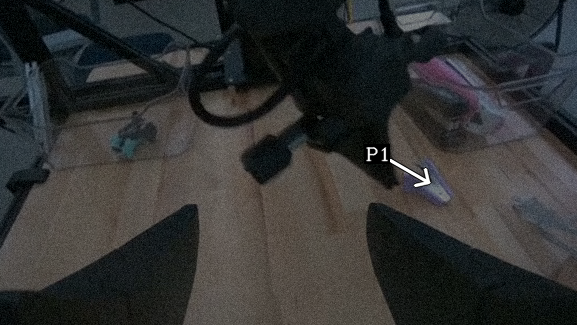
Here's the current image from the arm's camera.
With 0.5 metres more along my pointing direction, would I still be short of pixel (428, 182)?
No
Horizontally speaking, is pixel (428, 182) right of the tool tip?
Yes
